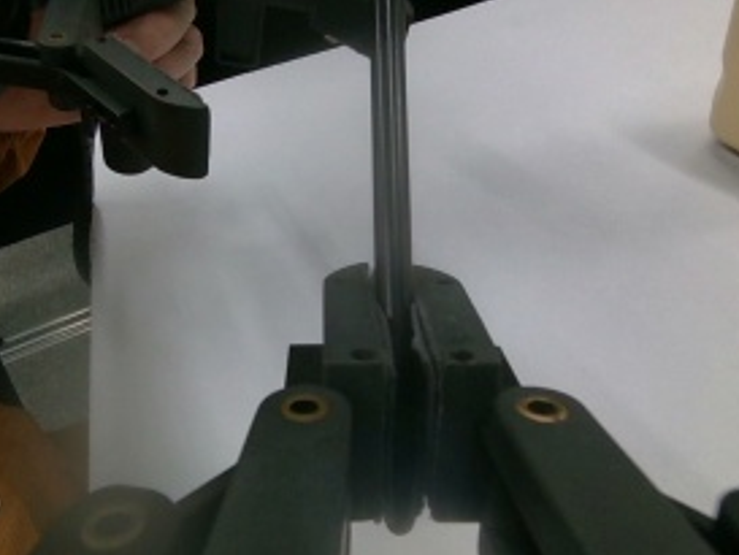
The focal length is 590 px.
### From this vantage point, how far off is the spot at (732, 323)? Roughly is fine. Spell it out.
Two hundred twenty-five millimetres

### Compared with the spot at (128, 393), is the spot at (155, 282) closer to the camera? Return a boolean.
False

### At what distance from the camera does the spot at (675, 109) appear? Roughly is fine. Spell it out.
Three hundred forty-eight millimetres

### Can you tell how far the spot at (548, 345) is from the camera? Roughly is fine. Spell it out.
Two hundred thirty millimetres

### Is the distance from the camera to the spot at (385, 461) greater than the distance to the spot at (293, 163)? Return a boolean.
False

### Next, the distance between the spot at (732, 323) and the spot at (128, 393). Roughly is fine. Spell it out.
Two hundred thirty-nine millimetres

